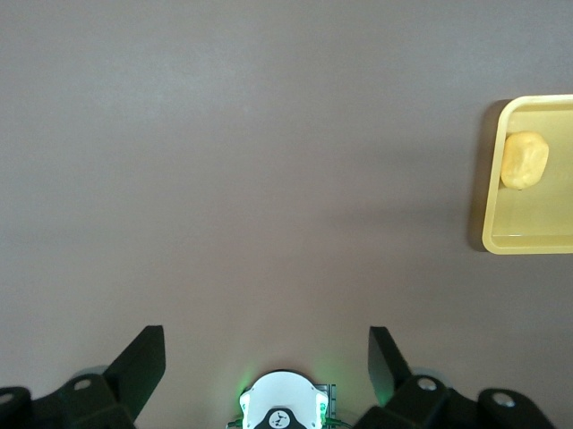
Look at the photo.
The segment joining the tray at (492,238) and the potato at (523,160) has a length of 143 millimeters.
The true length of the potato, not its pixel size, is 92 millimeters.
